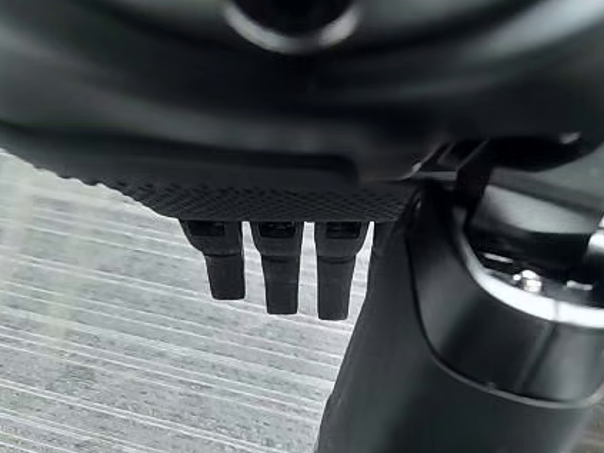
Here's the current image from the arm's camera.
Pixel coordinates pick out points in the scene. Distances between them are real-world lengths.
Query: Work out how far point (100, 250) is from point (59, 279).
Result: Somewhere around 0.073 m.
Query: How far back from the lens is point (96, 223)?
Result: 0.636 m or so.
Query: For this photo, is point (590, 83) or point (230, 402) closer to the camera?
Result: Point (590, 83) is nearer.
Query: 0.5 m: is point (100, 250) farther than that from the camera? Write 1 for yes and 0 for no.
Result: 1
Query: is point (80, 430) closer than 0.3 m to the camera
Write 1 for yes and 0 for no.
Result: 0
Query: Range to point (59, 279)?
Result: Point (59, 279) sits about 0.628 m away.
